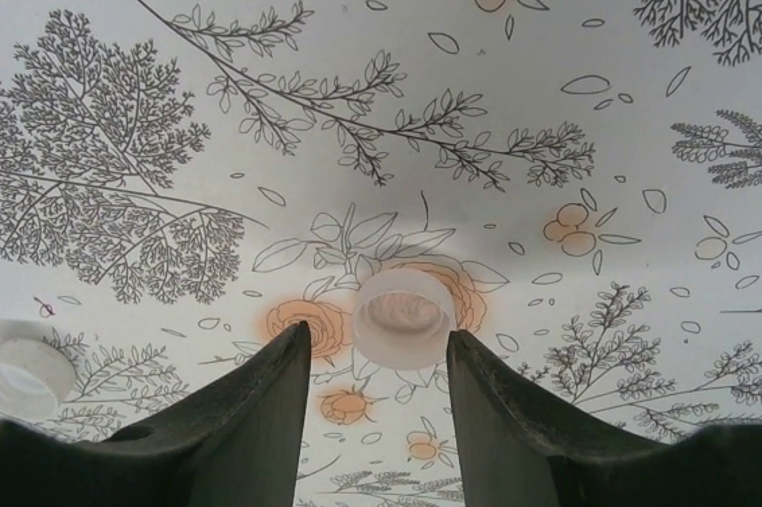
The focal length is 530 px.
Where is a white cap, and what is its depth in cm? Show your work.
Position in the image: (403, 319)
Edge pixels: (353, 319), (454, 319)
Span in the image = 454 - 353 = 101 px
True span: about 3.2 cm
Depth = focal length * true span / span in the image = 530 * 3.2 / 101 = 16.8 cm
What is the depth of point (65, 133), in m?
0.15
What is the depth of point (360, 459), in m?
0.22
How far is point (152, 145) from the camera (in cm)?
14.7
